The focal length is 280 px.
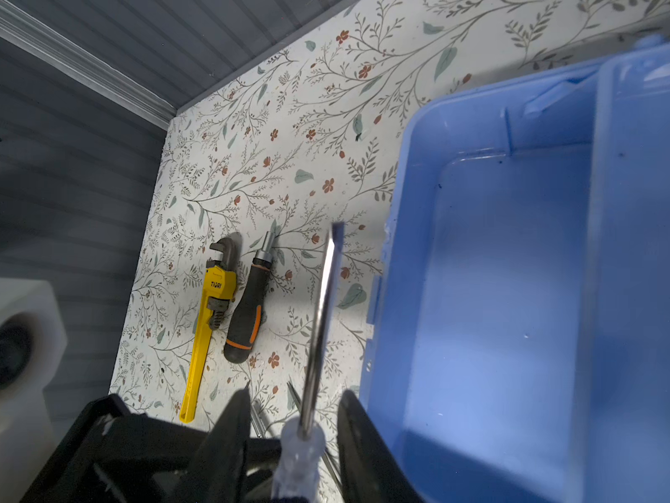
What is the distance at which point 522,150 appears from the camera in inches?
9.20

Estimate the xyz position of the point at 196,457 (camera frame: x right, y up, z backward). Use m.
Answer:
(-0.033, -0.045, -0.063)

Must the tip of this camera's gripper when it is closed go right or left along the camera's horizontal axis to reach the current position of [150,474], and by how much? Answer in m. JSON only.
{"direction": "left", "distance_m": 0.053}

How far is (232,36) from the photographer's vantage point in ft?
1.566

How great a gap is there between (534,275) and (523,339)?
0.042 meters

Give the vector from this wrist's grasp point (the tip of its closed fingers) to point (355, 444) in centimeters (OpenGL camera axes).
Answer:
(2.0, 0.4, 2.2)

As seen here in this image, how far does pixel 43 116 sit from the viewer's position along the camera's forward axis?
1.559 ft

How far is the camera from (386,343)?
200 mm

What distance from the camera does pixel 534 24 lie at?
9.90 inches

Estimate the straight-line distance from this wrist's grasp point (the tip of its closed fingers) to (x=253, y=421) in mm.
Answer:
272

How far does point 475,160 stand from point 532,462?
20.0cm

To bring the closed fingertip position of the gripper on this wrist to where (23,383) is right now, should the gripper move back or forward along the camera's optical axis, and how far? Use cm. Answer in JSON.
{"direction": "back", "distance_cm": 2.0}

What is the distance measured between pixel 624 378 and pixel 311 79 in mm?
400

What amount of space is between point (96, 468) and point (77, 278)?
628mm

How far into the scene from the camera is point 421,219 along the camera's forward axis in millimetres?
235

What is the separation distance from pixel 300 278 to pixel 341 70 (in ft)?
0.824

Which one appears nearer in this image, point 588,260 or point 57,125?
point 588,260

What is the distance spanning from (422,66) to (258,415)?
15.55 inches

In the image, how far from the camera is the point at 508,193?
0.234 m

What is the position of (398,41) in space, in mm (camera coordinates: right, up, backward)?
(67, 217, -320)

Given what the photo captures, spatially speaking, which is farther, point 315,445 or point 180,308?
point 180,308

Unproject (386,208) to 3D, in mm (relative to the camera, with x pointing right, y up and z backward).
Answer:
(48, 40, -287)

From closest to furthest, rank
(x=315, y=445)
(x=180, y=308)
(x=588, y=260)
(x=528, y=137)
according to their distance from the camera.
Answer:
(x=315, y=445) < (x=588, y=260) < (x=528, y=137) < (x=180, y=308)

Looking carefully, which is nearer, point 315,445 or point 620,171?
point 315,445

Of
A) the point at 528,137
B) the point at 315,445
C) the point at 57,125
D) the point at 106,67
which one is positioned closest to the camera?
the point at 315,445

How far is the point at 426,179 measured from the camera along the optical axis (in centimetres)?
23.6

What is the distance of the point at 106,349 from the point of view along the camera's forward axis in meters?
0.569
